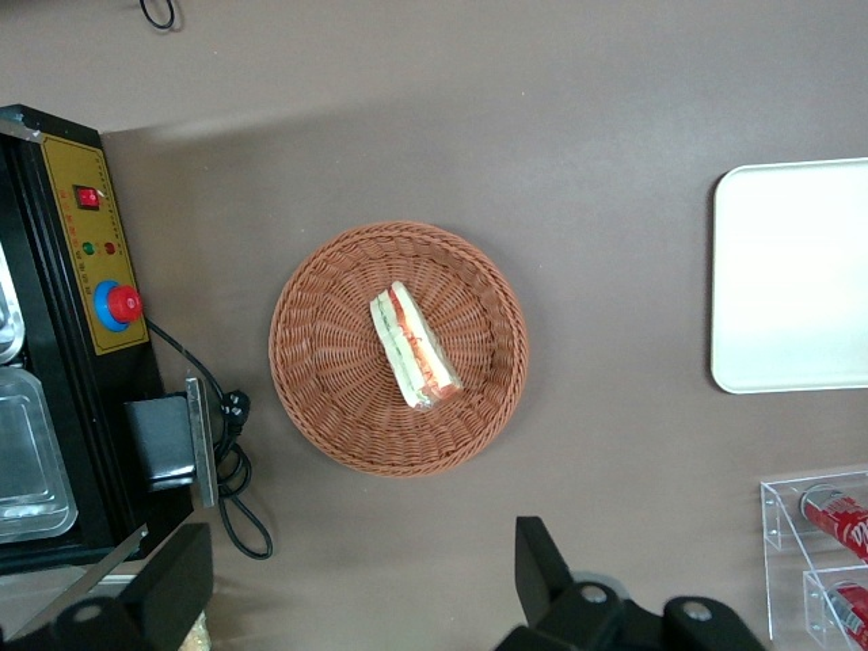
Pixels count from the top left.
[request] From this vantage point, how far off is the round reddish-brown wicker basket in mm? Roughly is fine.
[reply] 633
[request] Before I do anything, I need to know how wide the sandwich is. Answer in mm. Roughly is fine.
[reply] 51
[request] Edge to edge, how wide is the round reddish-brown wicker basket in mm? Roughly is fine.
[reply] 290
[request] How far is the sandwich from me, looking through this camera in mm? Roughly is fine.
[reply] 542
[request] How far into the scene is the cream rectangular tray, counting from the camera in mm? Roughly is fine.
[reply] 606
